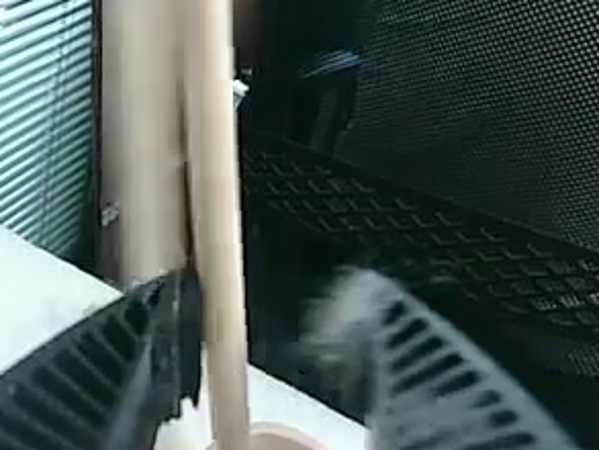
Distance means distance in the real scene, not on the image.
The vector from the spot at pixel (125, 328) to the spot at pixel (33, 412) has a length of 18 mm.
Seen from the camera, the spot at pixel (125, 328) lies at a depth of 115 mm.
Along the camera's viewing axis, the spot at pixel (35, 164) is 1100 mm out.
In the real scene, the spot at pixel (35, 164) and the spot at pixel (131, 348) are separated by 1036 mm, point to point.
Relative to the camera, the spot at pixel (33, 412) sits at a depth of 100 mm.
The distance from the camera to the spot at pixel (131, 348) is 113 mm.
